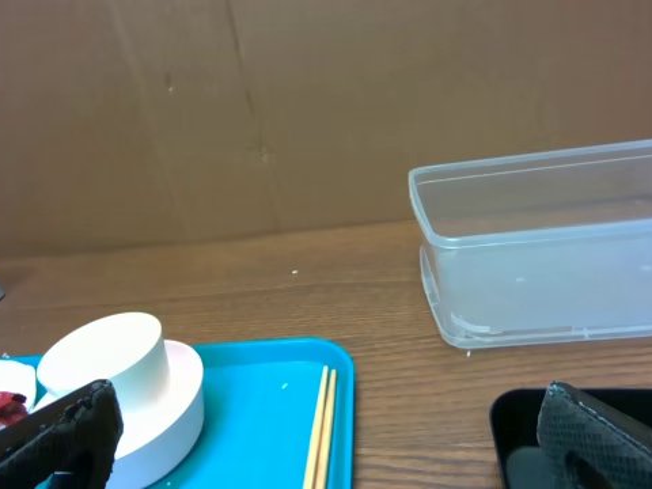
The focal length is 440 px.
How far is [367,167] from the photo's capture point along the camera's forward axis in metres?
0.60

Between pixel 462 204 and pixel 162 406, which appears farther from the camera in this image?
pixel 462 204

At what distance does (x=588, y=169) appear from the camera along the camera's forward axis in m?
0.46

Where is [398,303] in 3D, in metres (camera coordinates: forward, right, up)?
(0.447, 0.074, -0.060)

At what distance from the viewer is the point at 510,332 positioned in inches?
14.44

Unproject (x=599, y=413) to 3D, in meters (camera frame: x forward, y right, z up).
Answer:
(0.076, 0.048, -0.029)

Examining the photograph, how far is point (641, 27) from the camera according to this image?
1.611ft

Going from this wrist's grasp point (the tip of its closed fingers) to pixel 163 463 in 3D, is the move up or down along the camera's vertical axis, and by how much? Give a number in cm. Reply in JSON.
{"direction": "down", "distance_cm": 10.7}

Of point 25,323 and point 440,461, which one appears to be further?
point 25,323

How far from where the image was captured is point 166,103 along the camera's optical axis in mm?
581

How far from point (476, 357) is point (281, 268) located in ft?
0.89

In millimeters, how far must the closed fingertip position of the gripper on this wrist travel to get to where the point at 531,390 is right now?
216

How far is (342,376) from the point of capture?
349 millimetres

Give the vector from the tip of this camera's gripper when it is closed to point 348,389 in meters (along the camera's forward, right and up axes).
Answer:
(0.236, 0.017, -0.074)

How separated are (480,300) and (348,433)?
5.89 inches

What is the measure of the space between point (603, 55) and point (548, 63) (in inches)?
2.43

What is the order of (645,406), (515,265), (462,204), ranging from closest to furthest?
(645,406) < (515,265) < (462,204)

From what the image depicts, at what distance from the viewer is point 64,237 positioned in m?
0.70

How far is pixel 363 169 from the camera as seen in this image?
600mm

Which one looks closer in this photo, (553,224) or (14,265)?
(553,224)

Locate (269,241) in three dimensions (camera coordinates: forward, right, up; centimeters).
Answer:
(64.0, -8.1, 0.5)

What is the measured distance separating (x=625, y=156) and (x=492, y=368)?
0.28 m

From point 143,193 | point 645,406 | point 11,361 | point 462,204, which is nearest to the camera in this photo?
point 645,406

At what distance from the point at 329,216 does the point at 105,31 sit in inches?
14.63

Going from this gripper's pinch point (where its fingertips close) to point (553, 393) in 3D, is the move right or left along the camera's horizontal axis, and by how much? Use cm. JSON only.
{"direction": "right", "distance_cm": 4.7}

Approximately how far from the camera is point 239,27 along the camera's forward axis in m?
0.53

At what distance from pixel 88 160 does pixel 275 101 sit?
29.0cm
